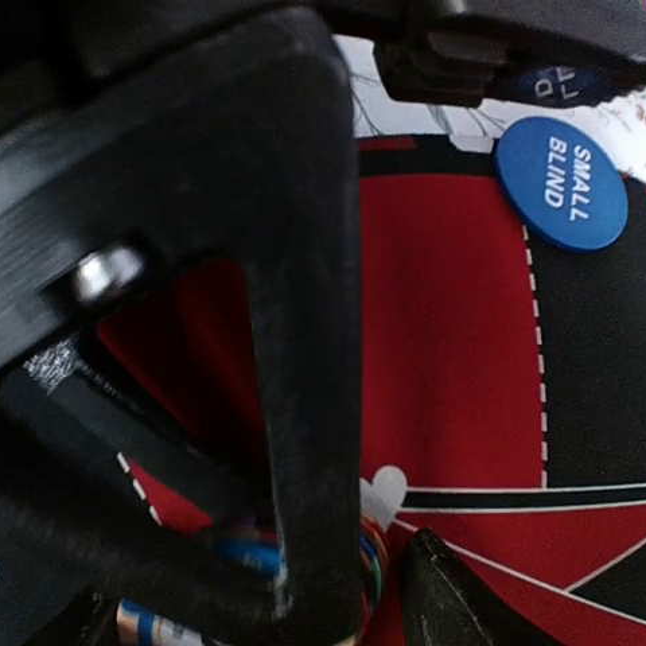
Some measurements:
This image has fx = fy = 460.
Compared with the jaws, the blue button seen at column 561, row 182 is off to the right.
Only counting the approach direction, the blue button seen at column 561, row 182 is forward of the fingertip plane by 6.2 centimetres.
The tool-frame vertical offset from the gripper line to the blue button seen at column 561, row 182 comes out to 7.5 centimetres up.
